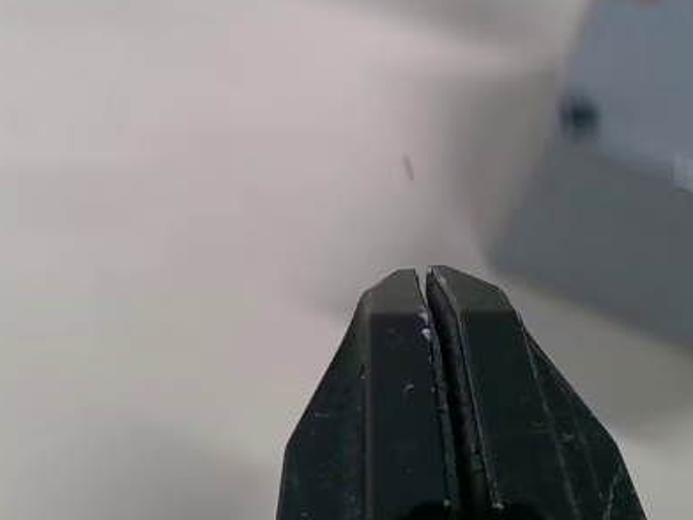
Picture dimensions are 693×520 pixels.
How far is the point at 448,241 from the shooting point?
0.145m

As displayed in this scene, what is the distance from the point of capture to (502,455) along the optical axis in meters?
0.059

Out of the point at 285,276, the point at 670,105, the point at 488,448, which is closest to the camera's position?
the point at 488,448

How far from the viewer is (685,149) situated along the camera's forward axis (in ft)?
0.335

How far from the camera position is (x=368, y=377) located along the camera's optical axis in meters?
0.067

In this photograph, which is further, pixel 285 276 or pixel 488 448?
pixel 285 276

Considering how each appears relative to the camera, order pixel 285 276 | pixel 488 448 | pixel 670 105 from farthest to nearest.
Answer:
pixel 285 276 → pixel 670 105 → pixel 488 448

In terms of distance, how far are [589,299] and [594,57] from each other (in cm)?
5.1

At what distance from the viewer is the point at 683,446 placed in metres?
0.134

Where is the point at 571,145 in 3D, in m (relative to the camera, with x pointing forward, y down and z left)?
(0.102, -0.017, -0.034)

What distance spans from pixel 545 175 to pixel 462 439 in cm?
6.3

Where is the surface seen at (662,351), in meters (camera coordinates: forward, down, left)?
(0.143, 0.019, -0.066)

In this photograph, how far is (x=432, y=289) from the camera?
0.277ft

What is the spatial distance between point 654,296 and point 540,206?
30 millimetres

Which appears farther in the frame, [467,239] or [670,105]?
[467,239]

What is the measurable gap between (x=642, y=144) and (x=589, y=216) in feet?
0.065

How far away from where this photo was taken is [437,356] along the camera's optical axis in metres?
0.071

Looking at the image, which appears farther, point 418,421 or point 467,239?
point 467,239

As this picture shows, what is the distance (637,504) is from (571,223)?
70 mm

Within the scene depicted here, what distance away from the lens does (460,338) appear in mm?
71

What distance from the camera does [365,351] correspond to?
0.070 meters

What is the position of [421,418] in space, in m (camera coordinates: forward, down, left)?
(0.063, 0.014, -0.007)
